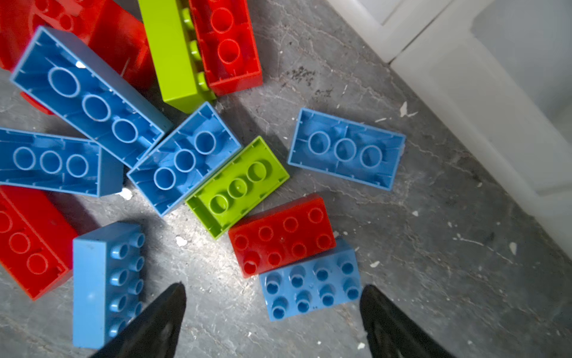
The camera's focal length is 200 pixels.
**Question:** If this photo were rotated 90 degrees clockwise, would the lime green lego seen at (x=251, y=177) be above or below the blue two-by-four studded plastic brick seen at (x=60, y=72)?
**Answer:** below

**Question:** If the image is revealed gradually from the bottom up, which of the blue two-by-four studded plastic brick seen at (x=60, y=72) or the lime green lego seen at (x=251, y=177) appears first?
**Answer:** the lime green lego

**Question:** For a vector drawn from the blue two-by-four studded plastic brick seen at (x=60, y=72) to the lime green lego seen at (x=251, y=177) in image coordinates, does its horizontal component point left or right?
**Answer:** right

